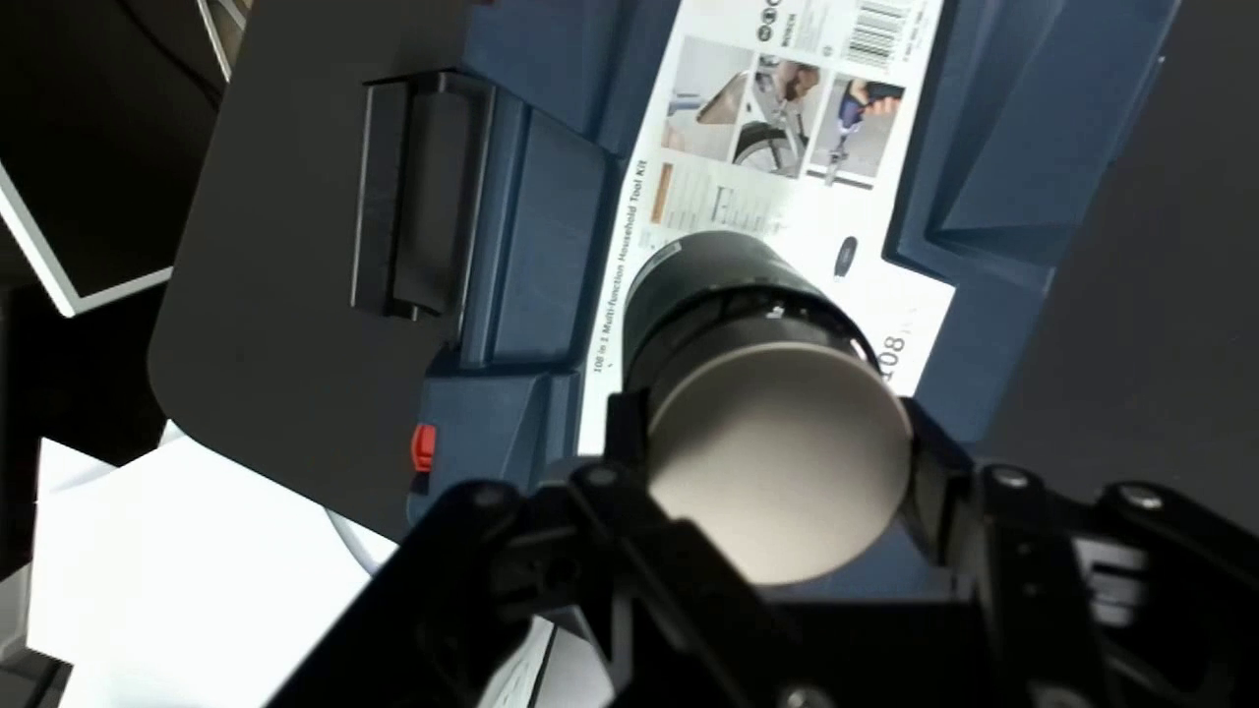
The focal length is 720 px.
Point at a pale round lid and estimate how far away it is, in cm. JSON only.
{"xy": [780, 436], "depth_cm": 14.5}
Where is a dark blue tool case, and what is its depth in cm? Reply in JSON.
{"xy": [1043, 72], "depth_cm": 28.3}
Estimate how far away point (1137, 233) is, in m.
0.39
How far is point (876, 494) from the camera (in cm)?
14.7
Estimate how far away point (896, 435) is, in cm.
14.5
